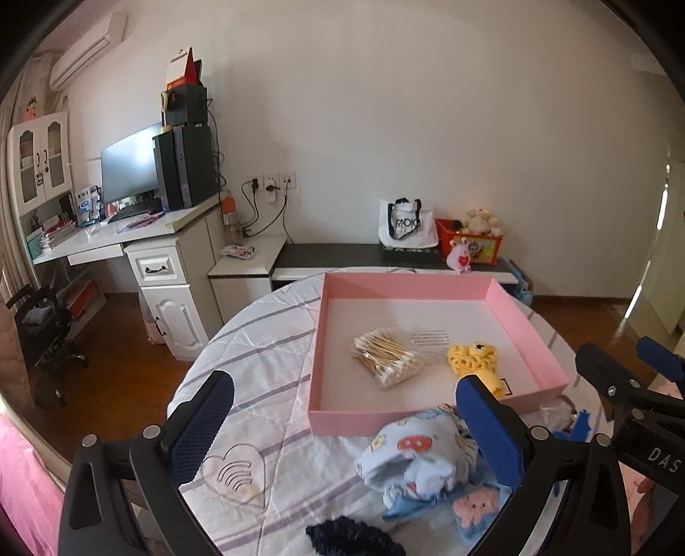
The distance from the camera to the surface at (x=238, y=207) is 53.6 in.
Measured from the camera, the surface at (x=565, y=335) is 57.6 in away.
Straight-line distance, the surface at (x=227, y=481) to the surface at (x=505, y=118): 71.6 in.
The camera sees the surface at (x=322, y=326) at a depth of 13.8 in.
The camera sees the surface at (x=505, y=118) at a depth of 41.8 in.
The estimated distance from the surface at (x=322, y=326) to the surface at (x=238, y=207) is 50.7 in.
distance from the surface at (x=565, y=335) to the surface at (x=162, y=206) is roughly 105.4 in
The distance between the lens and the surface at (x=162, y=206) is 41.3 in.
